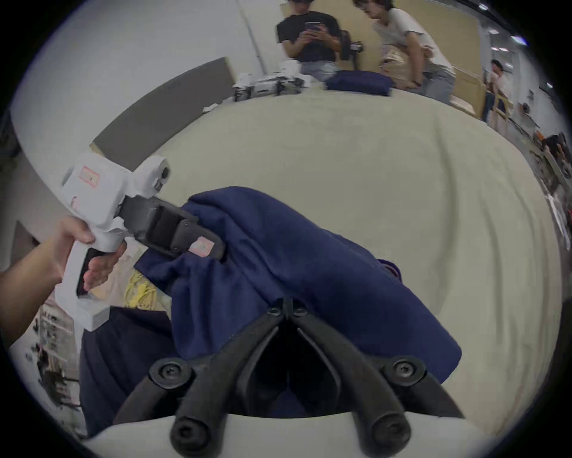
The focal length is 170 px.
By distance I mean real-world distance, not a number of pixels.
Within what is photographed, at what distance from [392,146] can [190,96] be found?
1.318 m

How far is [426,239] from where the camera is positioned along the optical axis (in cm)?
16.8

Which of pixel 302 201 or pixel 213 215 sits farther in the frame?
pixel 302 201

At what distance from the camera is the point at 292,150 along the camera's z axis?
34.1 centimetres

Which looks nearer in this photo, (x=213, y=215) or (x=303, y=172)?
(x=213, y=215)

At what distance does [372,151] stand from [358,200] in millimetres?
140

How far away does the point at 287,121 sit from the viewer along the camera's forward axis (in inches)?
17.59

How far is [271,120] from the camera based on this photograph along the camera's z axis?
1.597 feet

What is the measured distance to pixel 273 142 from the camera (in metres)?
0.386

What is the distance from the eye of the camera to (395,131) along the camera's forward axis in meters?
0.306

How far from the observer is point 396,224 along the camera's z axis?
19.2 centimetres

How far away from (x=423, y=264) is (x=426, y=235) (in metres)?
0.042

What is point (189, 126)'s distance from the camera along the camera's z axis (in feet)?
2.945

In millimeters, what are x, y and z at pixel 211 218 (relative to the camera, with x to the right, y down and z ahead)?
(-91, -13, 194)

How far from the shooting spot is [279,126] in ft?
1.439

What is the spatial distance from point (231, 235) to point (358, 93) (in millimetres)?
756

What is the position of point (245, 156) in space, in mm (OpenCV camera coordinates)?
(-98, -178, 381)

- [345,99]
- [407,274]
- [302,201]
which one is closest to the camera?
[407,274]

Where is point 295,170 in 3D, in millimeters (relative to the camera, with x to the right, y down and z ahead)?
(17, -108, 299)

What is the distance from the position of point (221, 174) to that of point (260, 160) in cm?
9.7

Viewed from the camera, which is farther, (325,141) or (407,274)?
(325,141)

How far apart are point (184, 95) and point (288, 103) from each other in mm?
862

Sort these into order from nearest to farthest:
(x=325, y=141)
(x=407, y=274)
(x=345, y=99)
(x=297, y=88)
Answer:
(x=407, y=274) → (x=325, y=141) → (x=345, y=99) → (x=297, y=88)
